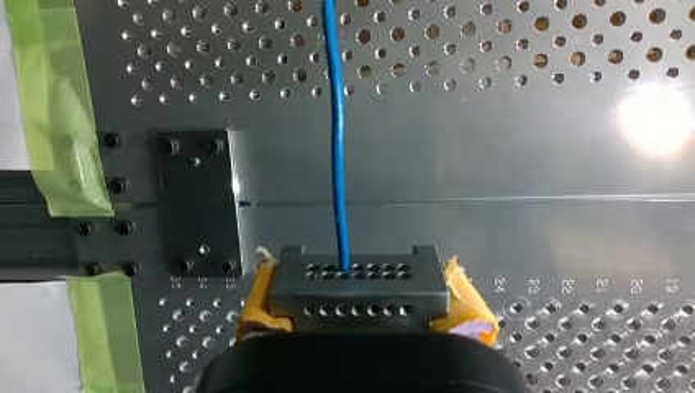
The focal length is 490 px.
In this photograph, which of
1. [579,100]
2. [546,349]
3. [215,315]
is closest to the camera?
[579,100]

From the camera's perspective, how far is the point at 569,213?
0.30m

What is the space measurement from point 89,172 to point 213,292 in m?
0.12

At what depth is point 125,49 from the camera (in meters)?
0.31

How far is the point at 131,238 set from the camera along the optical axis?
34.4 centimetres

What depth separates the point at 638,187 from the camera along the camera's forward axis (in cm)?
28.8

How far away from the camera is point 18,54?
324 millimetres

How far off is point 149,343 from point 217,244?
0.318 ft

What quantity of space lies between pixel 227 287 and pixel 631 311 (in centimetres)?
26.1

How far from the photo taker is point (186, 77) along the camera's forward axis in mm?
312

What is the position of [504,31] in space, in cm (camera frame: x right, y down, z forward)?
(8.7, -10.1, 28.0)

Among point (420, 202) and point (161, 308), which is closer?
point (420, 202)

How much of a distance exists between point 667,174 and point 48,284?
41.6 cm

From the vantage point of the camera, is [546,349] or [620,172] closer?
[620,172]

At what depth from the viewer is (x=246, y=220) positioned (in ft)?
1.08

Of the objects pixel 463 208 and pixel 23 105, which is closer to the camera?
pixel 463 208

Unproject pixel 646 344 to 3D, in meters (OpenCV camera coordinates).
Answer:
(0.184, 0.083, 0.307)

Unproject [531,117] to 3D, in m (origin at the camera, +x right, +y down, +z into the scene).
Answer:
(0.106, -0.054, 0.288)

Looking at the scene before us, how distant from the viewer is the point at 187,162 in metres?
0.32

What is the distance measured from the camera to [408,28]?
0.941ft

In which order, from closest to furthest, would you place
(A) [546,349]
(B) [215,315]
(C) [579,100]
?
(C) [579,100]
(A) [546,349]
(B) [215,315]

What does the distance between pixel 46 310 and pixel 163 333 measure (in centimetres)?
9.2

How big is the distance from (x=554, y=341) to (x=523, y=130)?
136 millimetres
